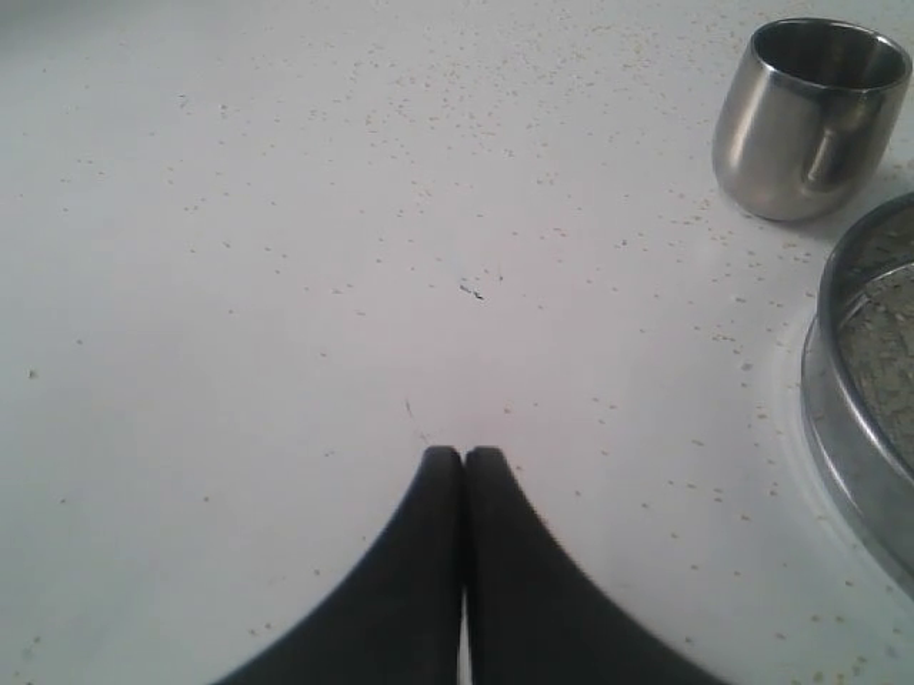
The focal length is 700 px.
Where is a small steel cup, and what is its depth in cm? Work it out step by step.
Position in the image: (814, 100)
Edges: (730, 91), (885, 149)
Span in pixels = √((885 − 730)² + (149 − 91)²) = 165 px
True span ≈ 7.2 cm
Distance = focal length × true span ÷ span in pixels = 700 × 7.2 ÷ 165 = 30.5 cm
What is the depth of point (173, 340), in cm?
31.3
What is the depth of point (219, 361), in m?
0.304
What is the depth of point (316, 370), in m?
0.299
